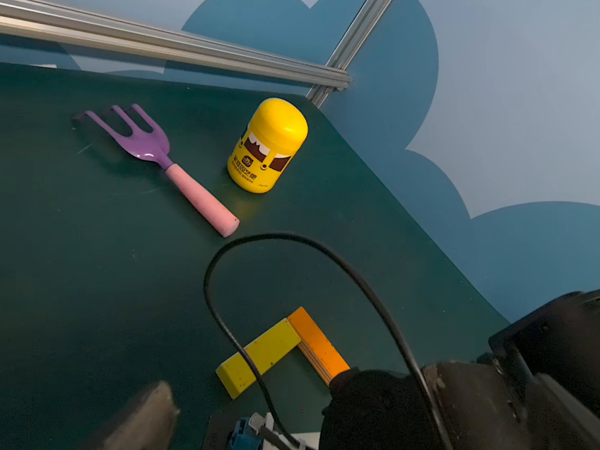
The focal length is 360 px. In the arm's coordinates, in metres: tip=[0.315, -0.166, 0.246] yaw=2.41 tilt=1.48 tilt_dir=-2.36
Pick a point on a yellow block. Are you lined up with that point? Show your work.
Yellow block: pixel (279, 338)
Where the gripper would land if lowered straight down: below the picture
Error right in the picture ≈ 0.070 m
Error up in the picture ≈ 0.161 m
Picture right, in the arm's axes = (cos(yaw), sin(yaw)) = (cos(2.41), sin(2.41)) = (-0.744, 0.668)
Picture up, in the arm's axes = (-sin(yaw), cos(yaw)) = (-0.668, -0.744)
Move = error right · picture right + error up · picture up = 0.070 · (-0.744, 0.668) + 0.161 · (-0.668, -0.744) = (-0.160, -0.073) m
Goal = tip + move = (0.315, -0.166) + (-0.160, -0.073) = (0.155, -0.239) m
Length of the move = √((-0.160)² + (-0.073)²) = 0.176 m
Lined up (within 0.02 m)? 0.176 ≥ 0.02, so no
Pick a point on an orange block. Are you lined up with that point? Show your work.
Orange block: pixel (318, 350)
Where the gripper would land if lowered straight down: below the picture
Error right in the picture ≈ 0.115 m
Error up in the picture ≈ 0.167 m
Picture right, in the arm's axes = (cos(yaw), sin(yaw)) = (cos(2.41), sin(2.41)) = (-0.744, 0.668)
Picture up, in the arm's axes = (-sin(yaw), cos(yaw)) = (-0.668, -0.744)
Move = error right · picture right + error up · picture up = 0.115 · (-0.744, 0.668) + 0.167 · (-0.668, -0.744) = (-0.197, -0.047) m
Goal = tip + move = (0.315, -0.166) + (-0.197, -0.047) = (0.118, -0.213) m
Length of the move = √((-0.197)² + (-0.047)²) = 0.203 m
Lined up (within 0.02 m)? 0.203 ≥ 0.02, so no
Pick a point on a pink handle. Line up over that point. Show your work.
Pink handle: pixel (204, 202)
Where the gripper would land if lowered straight down: below the picture
Error right in the picture ≈ -0.050 m
Error up in the picture ≈ 0.265 m
Picture right, in the arm's axes = (cos(yaw), sin(yaw)) = (cos(2.41), sin(2.41)) = (-0.744, 0.668)
Picture up, in the arm's axes = (-sin(yaw), cos(yaw)) = (-0.668, -0.744)
Move = error right · picture right + error up · picture up = -0.050 · (-0.744, 0.668) + 0.265 · (-0.668, -0.744) = (-0.140, -0.231) m
Goal = tip + move = (0.315, -0.166) + (-0.140, -0.231) = (0.175, -0.397) m
Length of the move = √((-0.140)² + (-0.231)²) = 0.270 m
Lined up before moving (within 0.02 m)? 0.270 ≥ 0.02, so no
